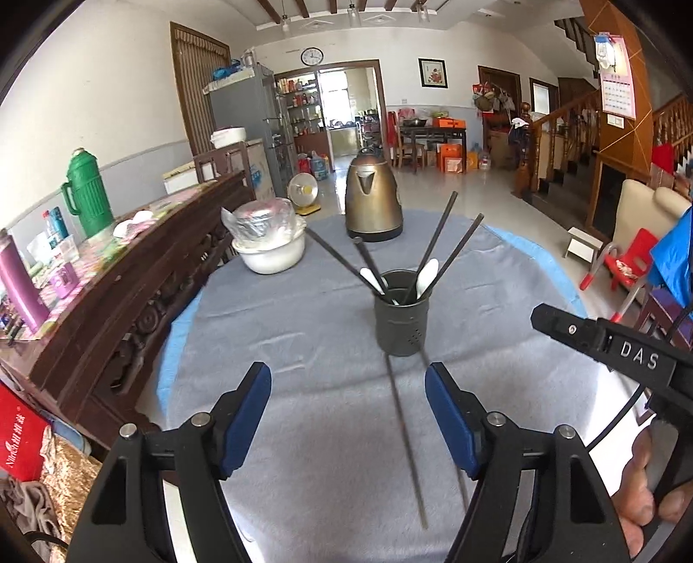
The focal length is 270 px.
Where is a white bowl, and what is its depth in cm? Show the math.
Location: (280, 259)
Edge pixels: (242, 258), (304, 249)
Size in pixels = √((304 − 242)² + (258 − 249)²) = 63 px
Physical size ≈ 14.9 cm
Depth = focal length × physical size / size in pixels = 270 × 14.9 / 63 = 63.9 cm
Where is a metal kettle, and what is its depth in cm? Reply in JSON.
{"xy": [371, 202], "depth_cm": 61.1}
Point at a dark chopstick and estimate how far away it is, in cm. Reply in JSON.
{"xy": [412, 290], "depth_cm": 35.4}
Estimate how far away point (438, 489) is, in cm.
22.0
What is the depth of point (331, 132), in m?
4.264
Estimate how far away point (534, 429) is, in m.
0.244
